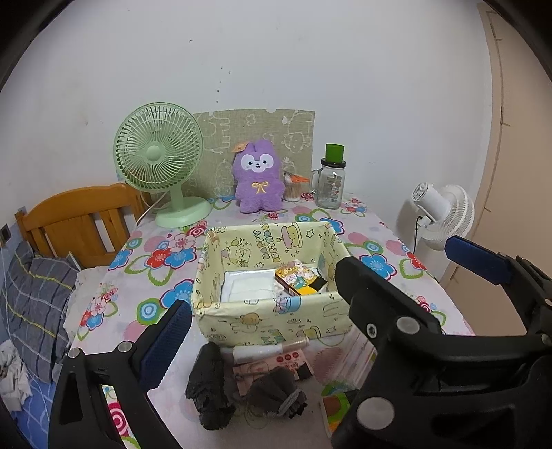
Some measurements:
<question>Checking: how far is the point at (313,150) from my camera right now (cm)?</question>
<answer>Approximately 64.9 cm</answer>
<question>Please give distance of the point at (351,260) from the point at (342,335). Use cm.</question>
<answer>Approximately 23.5 cm</answer>
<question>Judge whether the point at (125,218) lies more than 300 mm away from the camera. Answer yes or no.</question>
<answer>Yes</answer>
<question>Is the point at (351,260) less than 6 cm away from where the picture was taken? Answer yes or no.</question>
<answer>No</answer>
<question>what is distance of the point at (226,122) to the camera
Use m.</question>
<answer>Approximately 0.558 m</answer>
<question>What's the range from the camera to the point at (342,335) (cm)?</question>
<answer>Approximately 27.3 cm</answer>
